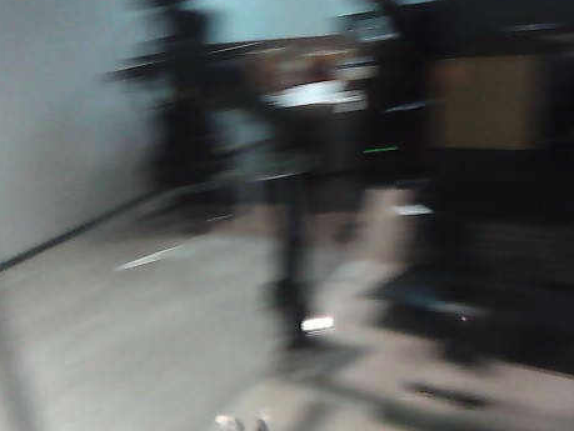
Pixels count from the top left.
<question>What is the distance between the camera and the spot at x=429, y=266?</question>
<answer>1.355 m.</answer>
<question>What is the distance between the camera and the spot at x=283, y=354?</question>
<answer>1.167 m.</answer>
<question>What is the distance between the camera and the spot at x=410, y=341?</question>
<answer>1.132 m.</answer>
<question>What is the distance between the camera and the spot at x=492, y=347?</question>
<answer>1.063 m.</answer>
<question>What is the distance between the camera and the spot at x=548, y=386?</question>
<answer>0.970 m.</answer>
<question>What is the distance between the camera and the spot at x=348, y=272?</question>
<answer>1.414 m.</answer>
